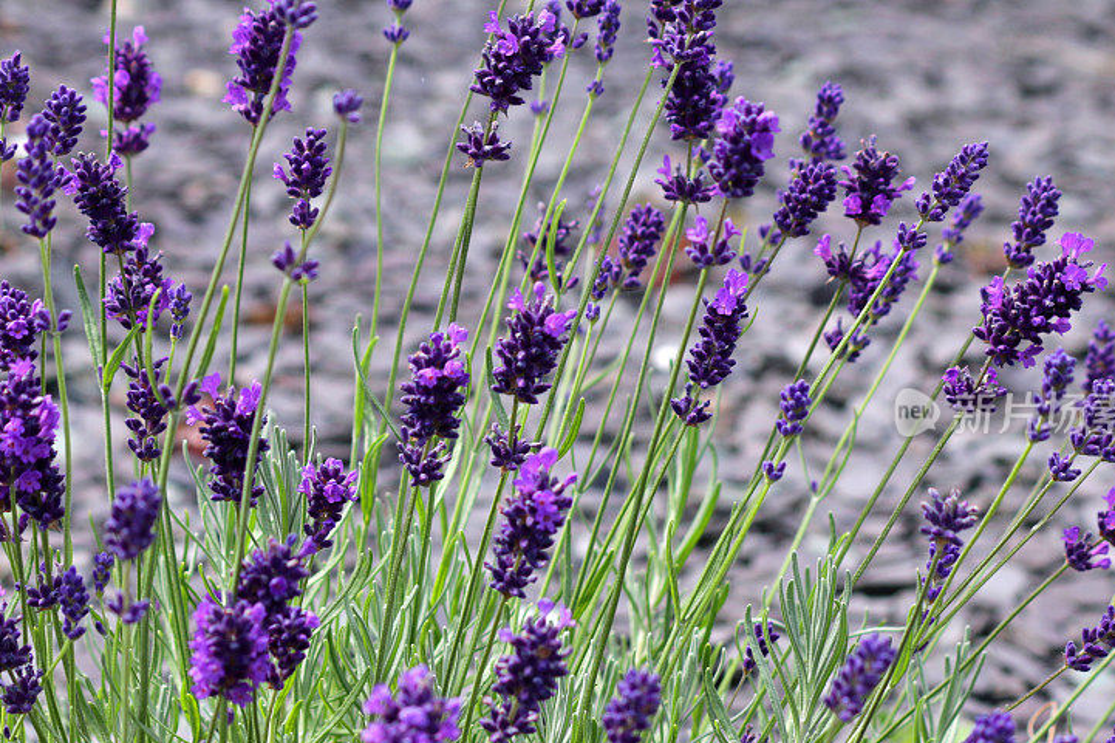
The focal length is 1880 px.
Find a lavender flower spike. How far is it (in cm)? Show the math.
Pixel: (859, 677)
Edge pixels: (834, 712), (886, 636)
Apparent size = sqrt((886 - 834)^2 + (712 - 636)^2) = 92 px
Real size: about 3.2 cm
Depth = focal length * real size / apparent size = 1880 * 3.2 / 92 = 65.4 cm
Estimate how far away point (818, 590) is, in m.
0.869
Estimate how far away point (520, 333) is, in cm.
74.7
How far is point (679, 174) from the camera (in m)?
0.805
